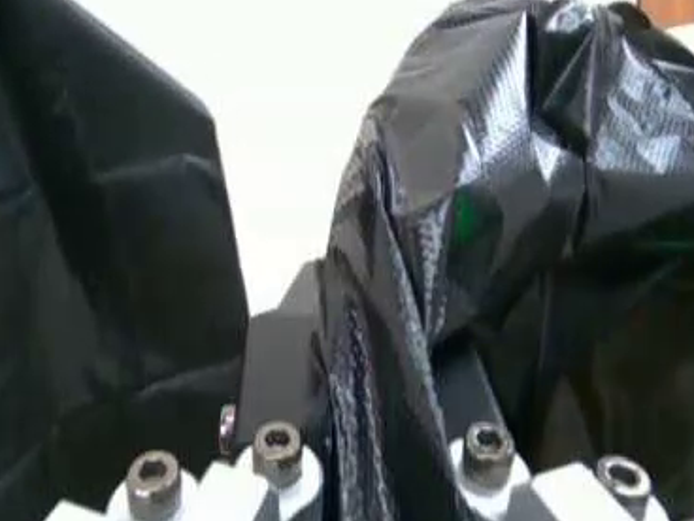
Q: Pixel 413,467 — depth in millimetres? No need to be exact.
A: 95
Q: pixel 500,248 vs pixel 114,467, which is further away
A: pixel 114,467
Q: camera distance: pixel 457,301 less than pixel 198,329?
A: Yes.
Q: How much more remote from the camera is pixel 91,257 than pixel 500,100 in millimetres? No need to be exact.
A: 263
